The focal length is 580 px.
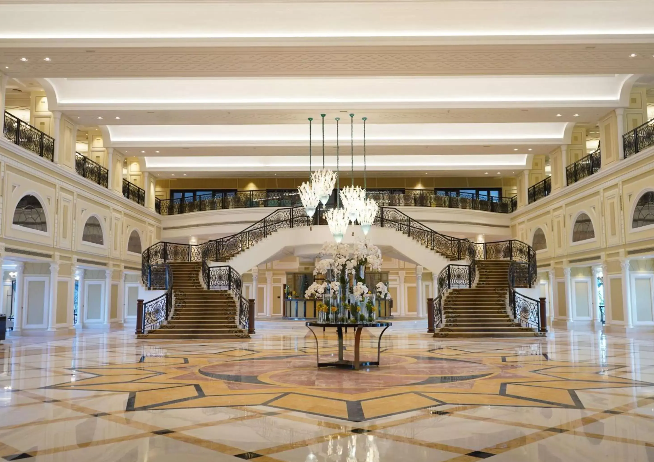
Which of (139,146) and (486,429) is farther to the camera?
(139,146)

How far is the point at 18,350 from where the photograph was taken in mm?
10414

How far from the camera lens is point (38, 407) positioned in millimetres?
4867

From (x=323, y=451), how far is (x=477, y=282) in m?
12.5

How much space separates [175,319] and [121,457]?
10776mm

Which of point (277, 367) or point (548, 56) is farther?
point (548, 56)

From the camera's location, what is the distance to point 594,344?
36.6 ft

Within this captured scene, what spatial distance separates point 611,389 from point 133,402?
4593 millimetres

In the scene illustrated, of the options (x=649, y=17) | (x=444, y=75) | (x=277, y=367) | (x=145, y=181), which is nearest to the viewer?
(x=277, y=367)

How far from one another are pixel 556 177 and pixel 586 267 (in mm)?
3061

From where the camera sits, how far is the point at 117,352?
9.92 metres

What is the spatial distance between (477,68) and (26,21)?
28.0ft

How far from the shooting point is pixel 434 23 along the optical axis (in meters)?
10.4

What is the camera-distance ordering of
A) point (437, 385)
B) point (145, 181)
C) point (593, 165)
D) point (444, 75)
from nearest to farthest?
point (437, 385)
point (444, 75)
point (593, 165)
point (145, 181)

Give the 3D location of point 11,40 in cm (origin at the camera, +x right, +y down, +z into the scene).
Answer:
(-572, -345, 1045)

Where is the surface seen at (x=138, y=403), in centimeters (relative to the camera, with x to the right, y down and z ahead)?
(-165, 151, 505)

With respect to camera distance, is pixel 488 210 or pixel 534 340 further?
pixel 488 210

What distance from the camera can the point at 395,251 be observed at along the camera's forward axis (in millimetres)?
18324

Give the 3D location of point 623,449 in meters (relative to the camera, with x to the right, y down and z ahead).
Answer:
(1.80, 1.32, 3.49)

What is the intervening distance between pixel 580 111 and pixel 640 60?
3432 mm

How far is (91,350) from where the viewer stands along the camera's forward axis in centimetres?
1021

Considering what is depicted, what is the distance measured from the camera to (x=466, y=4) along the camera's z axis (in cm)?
997

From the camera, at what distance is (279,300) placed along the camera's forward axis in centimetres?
2590
